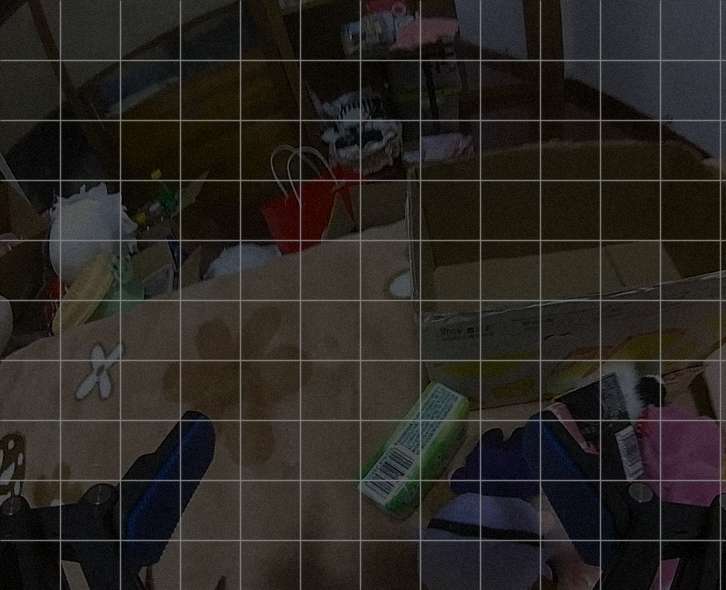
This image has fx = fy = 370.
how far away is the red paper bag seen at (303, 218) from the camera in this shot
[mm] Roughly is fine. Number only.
773
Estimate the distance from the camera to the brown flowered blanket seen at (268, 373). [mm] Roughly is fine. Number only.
293
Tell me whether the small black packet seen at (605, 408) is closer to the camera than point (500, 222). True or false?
true
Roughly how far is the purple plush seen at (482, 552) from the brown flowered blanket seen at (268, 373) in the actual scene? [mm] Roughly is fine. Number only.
215
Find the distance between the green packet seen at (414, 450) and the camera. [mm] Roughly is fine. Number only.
176
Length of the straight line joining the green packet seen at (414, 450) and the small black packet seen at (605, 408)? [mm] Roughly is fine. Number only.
107
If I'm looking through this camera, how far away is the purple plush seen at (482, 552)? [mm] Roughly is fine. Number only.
135
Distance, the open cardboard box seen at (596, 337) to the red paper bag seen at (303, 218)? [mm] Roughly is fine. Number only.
683
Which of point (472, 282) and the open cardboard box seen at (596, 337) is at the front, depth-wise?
open cardboard box seen at (596, 337)
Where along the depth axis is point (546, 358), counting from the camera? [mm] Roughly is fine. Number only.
181
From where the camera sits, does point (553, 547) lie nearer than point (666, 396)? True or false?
true
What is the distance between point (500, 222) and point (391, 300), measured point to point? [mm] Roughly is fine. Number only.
115
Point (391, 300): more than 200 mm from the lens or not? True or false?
true
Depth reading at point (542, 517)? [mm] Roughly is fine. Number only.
157
